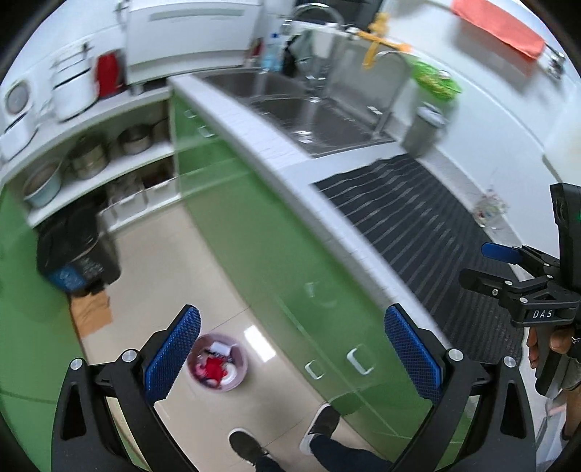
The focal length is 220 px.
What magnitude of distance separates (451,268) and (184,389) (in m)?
1.051

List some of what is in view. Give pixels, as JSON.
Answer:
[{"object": "shelf pots", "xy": [87, 156]}]

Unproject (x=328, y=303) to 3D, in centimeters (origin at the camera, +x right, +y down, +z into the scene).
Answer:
(7.1, 11.5, 43.2)

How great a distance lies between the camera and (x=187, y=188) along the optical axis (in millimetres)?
1011

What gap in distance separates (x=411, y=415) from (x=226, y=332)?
0.836 metres

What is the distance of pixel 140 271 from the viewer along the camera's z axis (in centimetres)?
98.9

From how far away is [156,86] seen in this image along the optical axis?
643 millimetres

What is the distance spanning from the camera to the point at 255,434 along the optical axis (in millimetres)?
702

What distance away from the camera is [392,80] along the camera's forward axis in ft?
1.790

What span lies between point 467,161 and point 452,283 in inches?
17.77

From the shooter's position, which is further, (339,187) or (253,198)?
(253,198)

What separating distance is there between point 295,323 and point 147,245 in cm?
98.1

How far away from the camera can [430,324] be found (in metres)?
0.265

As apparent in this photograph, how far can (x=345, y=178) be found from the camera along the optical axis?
398 mm

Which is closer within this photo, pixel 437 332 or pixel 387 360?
pixel 437 332

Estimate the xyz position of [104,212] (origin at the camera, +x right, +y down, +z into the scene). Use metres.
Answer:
(-1.010, -0.179, 0.868)

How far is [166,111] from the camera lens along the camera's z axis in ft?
3.140

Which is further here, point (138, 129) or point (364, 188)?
point (138, 129)
